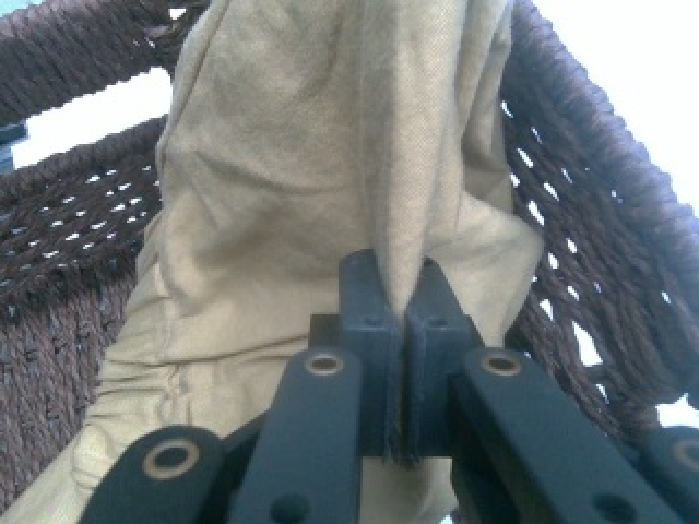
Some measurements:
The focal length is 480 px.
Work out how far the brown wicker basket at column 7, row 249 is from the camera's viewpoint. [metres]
0.184 m
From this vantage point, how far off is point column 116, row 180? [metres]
0.182 m
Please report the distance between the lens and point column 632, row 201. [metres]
0.103 m
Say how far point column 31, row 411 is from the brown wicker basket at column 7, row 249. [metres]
0.068 m
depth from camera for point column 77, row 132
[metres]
0.259 m
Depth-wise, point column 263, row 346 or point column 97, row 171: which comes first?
Point column 263, row 346
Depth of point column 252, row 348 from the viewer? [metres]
0.137 m
